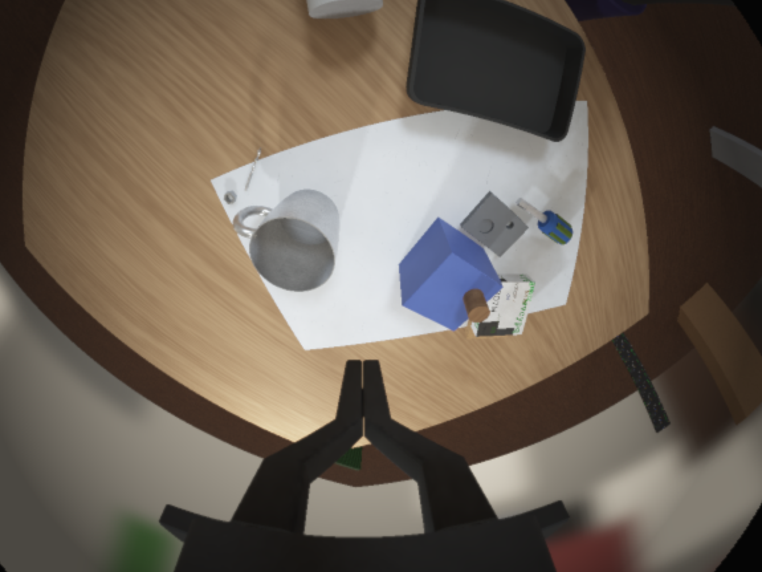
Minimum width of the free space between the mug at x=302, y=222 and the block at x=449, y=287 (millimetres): 76
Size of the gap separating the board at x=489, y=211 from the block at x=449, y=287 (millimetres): 5
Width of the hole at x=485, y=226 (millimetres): 18
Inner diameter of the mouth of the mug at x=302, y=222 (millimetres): 75
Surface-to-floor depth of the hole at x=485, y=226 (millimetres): 3
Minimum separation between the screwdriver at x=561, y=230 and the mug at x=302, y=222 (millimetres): 183
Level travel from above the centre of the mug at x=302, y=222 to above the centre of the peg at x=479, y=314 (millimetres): 173
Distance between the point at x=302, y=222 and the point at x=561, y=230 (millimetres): 282
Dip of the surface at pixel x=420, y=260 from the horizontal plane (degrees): 90
